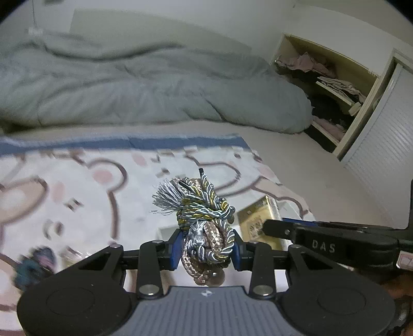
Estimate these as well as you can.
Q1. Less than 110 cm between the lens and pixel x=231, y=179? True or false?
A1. true

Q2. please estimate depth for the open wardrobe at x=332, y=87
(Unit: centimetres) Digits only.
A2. 90.8

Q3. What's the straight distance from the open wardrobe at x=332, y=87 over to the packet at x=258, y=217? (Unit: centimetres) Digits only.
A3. 122.3

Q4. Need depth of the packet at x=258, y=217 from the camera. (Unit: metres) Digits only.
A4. 0.212

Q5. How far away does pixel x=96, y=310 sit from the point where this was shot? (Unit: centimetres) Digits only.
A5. 4.4

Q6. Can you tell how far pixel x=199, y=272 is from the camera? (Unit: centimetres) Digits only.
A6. 12.8

